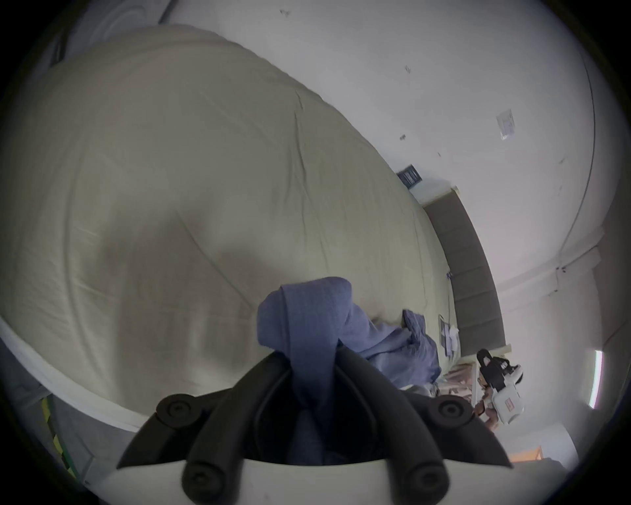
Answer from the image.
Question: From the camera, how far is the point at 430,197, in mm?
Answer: 1324 millimeters or so.

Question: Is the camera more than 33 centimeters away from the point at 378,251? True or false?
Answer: true

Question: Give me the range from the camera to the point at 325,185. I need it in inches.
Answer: That's 16.8 inches.

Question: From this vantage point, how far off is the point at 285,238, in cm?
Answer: That's 28.7 centimeters.

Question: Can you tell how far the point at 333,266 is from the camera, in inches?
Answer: That's 13.3 inches.

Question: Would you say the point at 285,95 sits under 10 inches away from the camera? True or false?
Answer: false

